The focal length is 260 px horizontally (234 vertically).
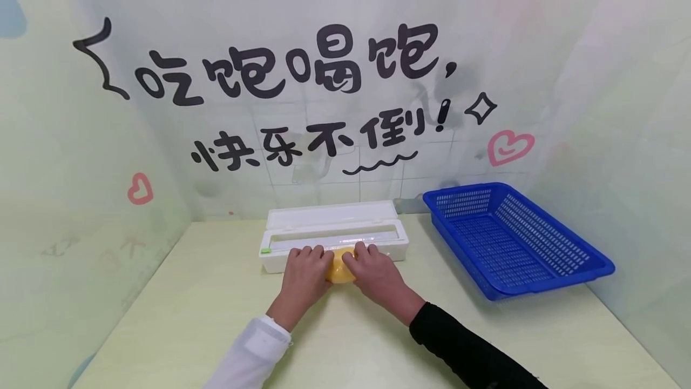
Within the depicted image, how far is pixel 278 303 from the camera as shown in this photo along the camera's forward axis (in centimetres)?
43.1

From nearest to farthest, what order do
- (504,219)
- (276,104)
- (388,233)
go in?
(276,104) → (388,233) → (504,219)

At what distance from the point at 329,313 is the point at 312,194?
0.343 meters

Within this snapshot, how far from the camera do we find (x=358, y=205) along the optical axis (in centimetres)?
70.8

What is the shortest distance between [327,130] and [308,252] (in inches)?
12.16

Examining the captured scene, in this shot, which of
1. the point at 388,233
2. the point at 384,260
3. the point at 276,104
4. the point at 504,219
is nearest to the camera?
the point at 384,260

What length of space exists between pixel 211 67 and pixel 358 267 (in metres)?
0.510

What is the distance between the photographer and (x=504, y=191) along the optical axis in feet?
2.418

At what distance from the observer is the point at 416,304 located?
0.441 m

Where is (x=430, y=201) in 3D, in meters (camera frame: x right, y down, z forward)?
(0.203, 0.026, 0.696)

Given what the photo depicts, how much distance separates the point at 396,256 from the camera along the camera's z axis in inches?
24.99

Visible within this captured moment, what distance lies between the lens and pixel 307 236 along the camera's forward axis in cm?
63.1

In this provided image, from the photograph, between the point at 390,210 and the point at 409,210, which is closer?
the point at 390,210

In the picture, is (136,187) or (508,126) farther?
(508,126)

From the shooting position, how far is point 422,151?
0.669 metres

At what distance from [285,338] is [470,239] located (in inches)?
20.62

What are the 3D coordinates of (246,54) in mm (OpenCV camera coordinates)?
(-207, -290, 491)

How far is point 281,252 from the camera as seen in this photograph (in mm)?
582

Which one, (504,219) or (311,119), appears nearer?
(311,119)

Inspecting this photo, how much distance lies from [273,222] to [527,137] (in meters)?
0.694

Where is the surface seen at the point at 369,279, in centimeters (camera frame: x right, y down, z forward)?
(2.6, 17.1, 46.0)

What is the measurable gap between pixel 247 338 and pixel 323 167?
43.3 centimetres

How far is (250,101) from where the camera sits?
55.5 centimetres
